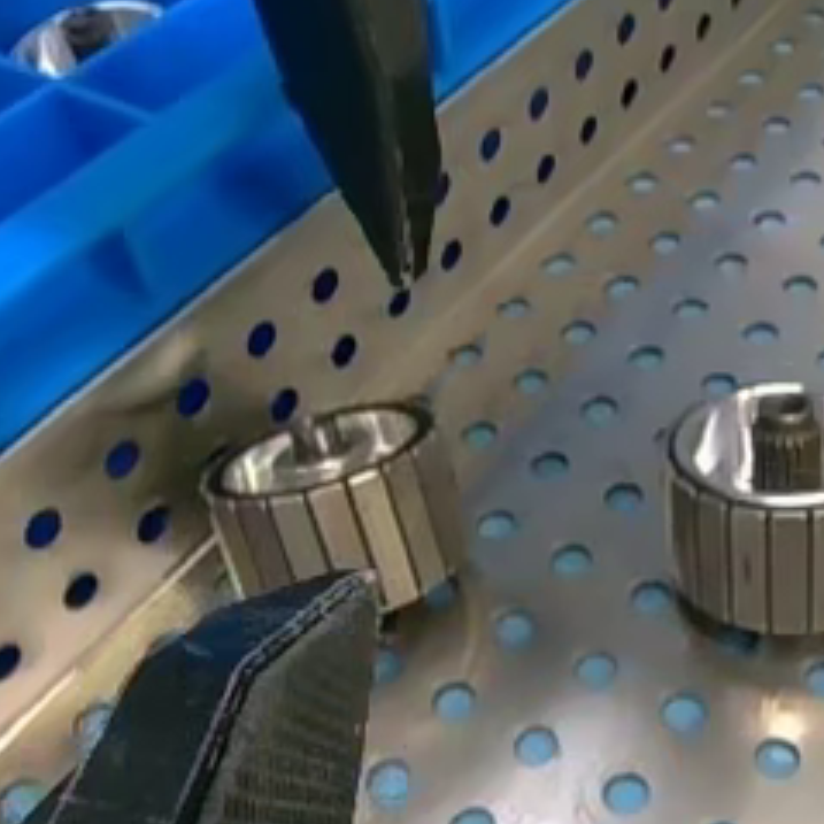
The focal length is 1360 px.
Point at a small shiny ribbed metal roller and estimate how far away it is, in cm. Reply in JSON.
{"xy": [784, 470], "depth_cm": 19.2}
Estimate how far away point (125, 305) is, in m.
0.198
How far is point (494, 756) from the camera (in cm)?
19.1
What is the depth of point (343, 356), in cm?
24.3
